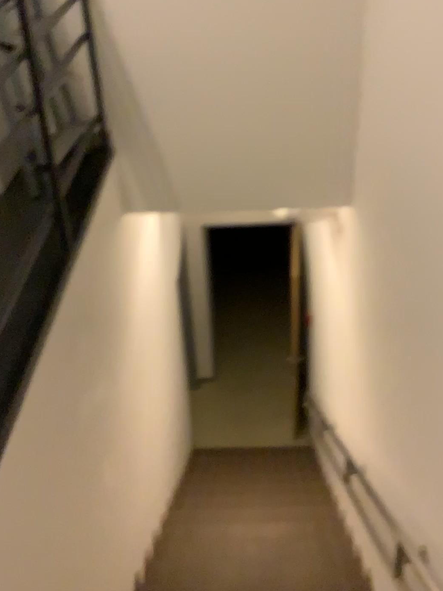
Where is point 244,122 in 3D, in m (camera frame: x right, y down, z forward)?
(0.11, -0.84, 3.31)

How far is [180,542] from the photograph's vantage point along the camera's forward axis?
4137 millimetres

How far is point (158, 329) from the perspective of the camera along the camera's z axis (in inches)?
194

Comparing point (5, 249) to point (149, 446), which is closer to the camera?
point (5, 249)

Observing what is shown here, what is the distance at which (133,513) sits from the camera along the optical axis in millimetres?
3594

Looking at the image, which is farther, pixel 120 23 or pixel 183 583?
pixel 183 583

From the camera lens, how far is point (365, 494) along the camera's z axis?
10.4 feet

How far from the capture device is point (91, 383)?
2.92m

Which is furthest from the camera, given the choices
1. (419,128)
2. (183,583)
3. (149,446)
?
(149,446)

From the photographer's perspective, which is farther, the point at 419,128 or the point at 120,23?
the point at 120,23

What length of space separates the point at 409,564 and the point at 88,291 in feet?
5.29

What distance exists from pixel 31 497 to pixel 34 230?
1.03 meters

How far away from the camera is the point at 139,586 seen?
348 cm

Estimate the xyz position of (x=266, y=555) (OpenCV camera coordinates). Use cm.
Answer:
(25, 144, 391)

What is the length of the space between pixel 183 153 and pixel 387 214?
1.27 m

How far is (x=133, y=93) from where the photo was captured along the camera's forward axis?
324cm

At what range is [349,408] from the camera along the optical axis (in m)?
3.68

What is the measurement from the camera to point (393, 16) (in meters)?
2.22

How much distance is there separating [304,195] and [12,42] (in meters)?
1.64

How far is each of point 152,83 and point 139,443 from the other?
1.98 metres

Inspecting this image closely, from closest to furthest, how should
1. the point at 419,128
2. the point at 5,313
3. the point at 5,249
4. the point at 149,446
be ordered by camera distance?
the point at 419,128, the point at 5,313, the point at 5,249, the point at 149,446

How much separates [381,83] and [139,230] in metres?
2.16

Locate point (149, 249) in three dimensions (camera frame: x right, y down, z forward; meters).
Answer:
(-0.49, -0.31, 4.70)
